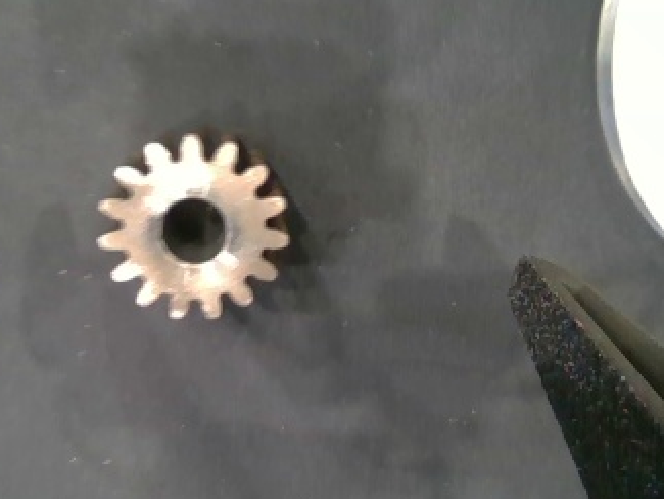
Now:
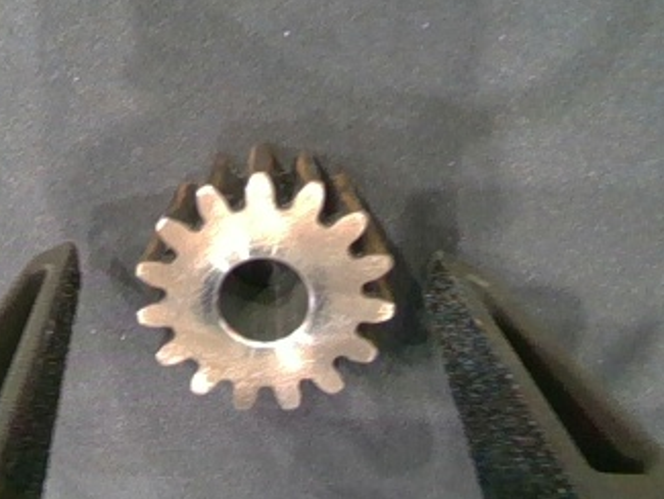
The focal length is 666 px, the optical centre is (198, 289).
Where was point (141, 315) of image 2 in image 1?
[104, 240]
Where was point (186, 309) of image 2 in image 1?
[138, 236]
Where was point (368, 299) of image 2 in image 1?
[270, 231]
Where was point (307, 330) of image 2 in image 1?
[225, 254]
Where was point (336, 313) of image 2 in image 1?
[246, 242]
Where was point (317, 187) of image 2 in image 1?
[233, 146]
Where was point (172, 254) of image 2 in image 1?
[128, 193]
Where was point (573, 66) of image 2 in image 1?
[423, 77]
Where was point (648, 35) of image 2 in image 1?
[474, 57]
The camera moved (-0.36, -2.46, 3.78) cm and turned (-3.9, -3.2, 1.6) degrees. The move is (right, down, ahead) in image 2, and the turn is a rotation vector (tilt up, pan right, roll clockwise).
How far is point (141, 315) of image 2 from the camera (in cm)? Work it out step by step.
Match in image 1: (104, 240)
Lens distortion: small
With the camera's turn undone = (104, 240) rotated by (3.9, 3.2, -1.6) degrees = (139, 197)
Parallax in y = 197 - 315 = -118 px
Pixels from centre = 197 - 289 = -92 px
Depth = (focal length × move down - pixels from centre × move ahead) / parallax = (666 × (-2.46) - (-92) × 3.78) / (-118) = (-1638.36 - (-347.76)) / (-118) = -1290.6 / (-118) = 10.9 cm
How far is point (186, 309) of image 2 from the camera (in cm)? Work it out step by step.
Match in image 1: (138, 236)
Lens distortion: small
With the camera's turn undone = (138, 236) rotated by (3.9, 3.2, -1.6) degrees = (173, 192)
Parallax in y = 192 - 309 = -117 px
Pixels from centre = 192 - 289 = -97 px
Depth = (focal length × move down - pixels from centre × move ahead) / parallax = (666 × (-2.46) - (-97) × 3.78) / (-117) = (-1638.36 - (-366.66)) / (-117) = -1271.7 / (-117) = 10.9 cm
